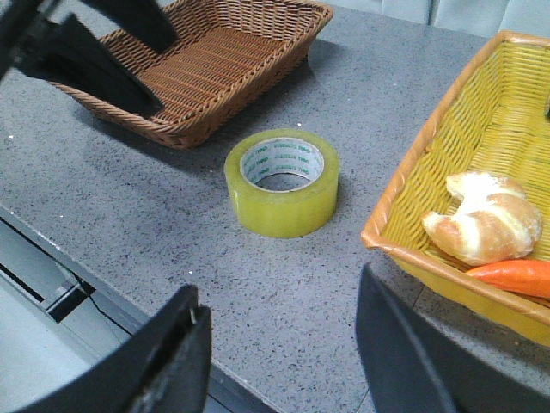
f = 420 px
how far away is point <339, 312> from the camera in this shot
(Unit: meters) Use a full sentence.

In this image, the depth of point <339, 312> is roughly 0.346 m.

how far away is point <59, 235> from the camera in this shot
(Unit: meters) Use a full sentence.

In this image, the depth of point <59, 235> is roughly 0.422 m.

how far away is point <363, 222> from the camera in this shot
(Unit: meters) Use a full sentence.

In this image, the depth of point <363, 222> is roughly 0.413 m.

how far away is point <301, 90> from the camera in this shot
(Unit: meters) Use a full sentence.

In this image, the depth of point <301, 90> is roughly 0.585 m.

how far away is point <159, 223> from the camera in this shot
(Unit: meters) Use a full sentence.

In this image, the depth of point <159, 223> is roughly 0.427 m.

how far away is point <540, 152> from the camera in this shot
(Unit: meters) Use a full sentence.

In this image, the depth of point <540, 152> is roughly 0.458 m.

